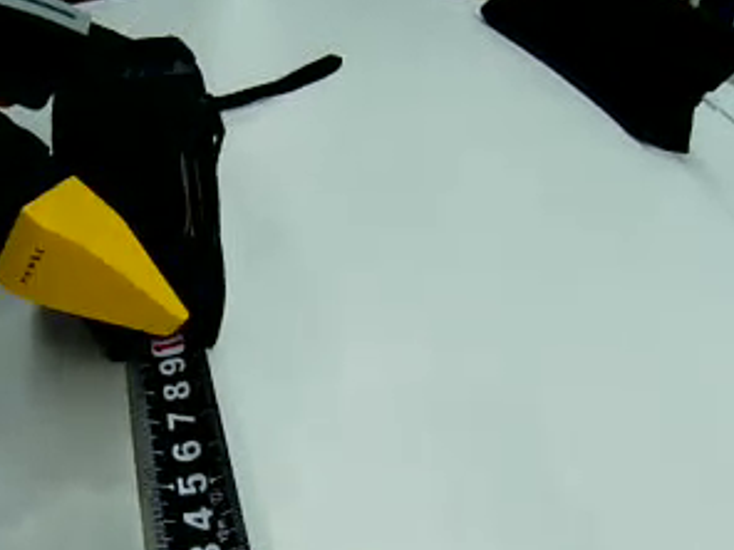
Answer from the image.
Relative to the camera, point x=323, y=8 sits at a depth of 15.7 inches.
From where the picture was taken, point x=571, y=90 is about 14.6 inches away.
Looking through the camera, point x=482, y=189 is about 9.6 inches away.
